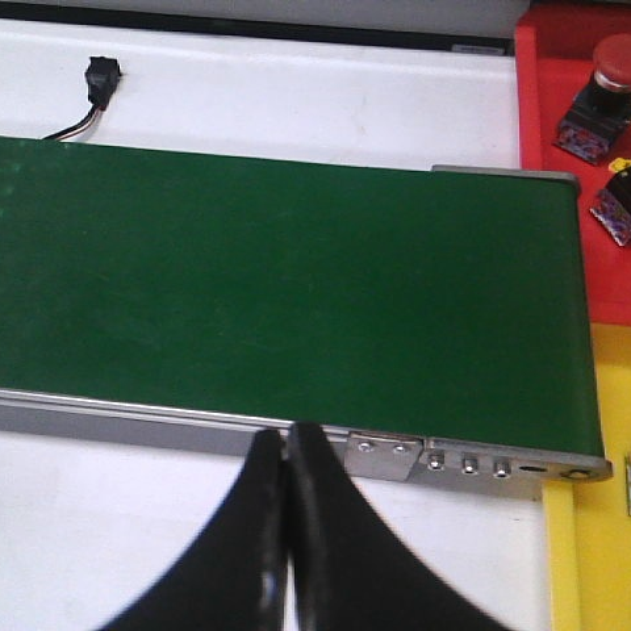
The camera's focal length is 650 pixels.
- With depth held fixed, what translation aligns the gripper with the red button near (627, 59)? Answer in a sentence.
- You point straight at the red button near (627, 59) after moving 194 mm right and 69 mm up.
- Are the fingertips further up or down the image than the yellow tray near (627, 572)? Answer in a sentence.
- In the image, the fingertips appear further up.
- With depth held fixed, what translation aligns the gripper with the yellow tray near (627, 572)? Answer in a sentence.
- You point straight at the yellow tray near (627, 572) after moving 164 mm right and 166 mm down.
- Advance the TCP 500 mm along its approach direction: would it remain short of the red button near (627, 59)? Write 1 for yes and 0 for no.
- 0
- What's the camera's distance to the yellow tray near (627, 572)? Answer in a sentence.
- The distance between the camera and the yellow tray near (627, 572) comes out to 320 mm.
